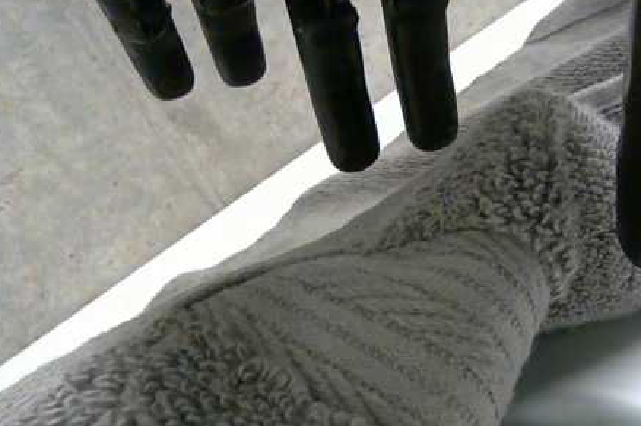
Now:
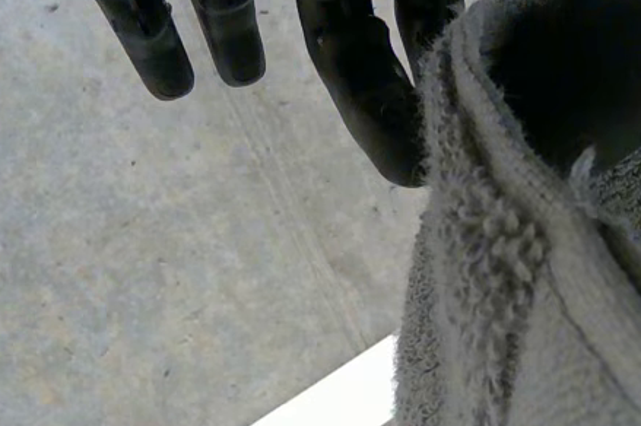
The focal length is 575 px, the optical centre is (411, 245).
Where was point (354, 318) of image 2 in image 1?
[206, 176]
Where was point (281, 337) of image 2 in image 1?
[121, 200]
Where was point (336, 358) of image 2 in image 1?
[191, 219]
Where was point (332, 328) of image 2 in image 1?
[182, 188]
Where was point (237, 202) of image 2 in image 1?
[40, 46]
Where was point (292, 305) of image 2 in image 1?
[130, 164]
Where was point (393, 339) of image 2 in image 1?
[252, 193]
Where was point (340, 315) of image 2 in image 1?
[190, 173]
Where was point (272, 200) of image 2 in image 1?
[85, 44]
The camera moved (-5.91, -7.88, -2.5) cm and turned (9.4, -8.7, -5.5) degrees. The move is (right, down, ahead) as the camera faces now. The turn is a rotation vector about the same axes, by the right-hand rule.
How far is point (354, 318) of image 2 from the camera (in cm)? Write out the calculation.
Same point in image 1: (206, 176)
Lens distortion: small
With the camera's turn undone = (206, 176) rotated by (-9.4, 8.7, 5.5) degrees = (304, 257)
Parallax in y = 257 − 318 = -61 px
Pixels from centre = 257 − 245 = 12 px
Depth = (focal length × move down − pixels from centre × move ahead) ÷ parallax = (575 × (-7.88) − 12 × (-2.5)) ÷ (-61) = (-4531 − (-30)) ÷ (-61) = -4501 ÷ (-61) = 73.8 cm
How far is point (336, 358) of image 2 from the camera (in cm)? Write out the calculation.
Same point in image 1: (191, 219)
Lens distortion: small
With the camera's turn undone = (191, 219) rotated by (-9.4, 8.7, 5.5) degrees = (285, 297)
Parallax in y = 297 − 358 = -61 px
Pixels from centre = 297 − 245 = 52 px
Depth = (focal length × move down − pixels from centre × move ahead) ÷ parallax = (575 × (-7.88) − 52 × (-2.5)) ÷ (-61) = (-4531 − (-130)) ÷ (-61) = -4401 ÷ (-61) = 72.1 cm
